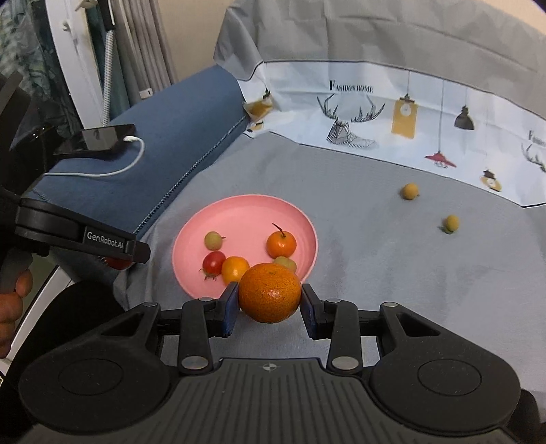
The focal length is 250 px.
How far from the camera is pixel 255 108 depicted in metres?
0.629

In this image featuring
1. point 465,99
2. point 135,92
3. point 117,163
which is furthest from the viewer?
point 135,92

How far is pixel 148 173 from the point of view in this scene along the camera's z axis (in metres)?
0.365

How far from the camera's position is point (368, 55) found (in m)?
0.498

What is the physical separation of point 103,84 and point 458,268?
116.5 cm

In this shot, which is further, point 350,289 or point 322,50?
point 322,50

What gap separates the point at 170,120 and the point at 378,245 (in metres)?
0.410

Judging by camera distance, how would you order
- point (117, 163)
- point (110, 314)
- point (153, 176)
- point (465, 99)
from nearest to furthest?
point (110, 314) < point (117, 163) < point (153, 176) < point (465, 99)

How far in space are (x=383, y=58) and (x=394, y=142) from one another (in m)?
0.223

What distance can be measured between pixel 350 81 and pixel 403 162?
10.22 inches

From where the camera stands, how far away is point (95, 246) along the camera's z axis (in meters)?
0.117

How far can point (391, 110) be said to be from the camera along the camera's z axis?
0.546 m

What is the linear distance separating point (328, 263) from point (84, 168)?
37.3cm

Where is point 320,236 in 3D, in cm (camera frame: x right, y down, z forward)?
(7.3, 1.2, 37.1)

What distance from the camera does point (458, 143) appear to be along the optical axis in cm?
48.4

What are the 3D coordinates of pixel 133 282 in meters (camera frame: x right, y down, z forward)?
(-0.194, 0.075, 0.318)

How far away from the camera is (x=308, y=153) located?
1.728 ft

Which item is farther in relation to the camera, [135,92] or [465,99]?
[135,92]

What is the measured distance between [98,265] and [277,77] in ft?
1.997

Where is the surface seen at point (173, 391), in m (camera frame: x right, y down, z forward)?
(-0.022, 0.037, 0.047)

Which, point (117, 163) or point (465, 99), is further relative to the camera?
point (465, 99)

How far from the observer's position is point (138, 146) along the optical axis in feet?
1.132

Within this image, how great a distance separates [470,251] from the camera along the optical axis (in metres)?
0.313
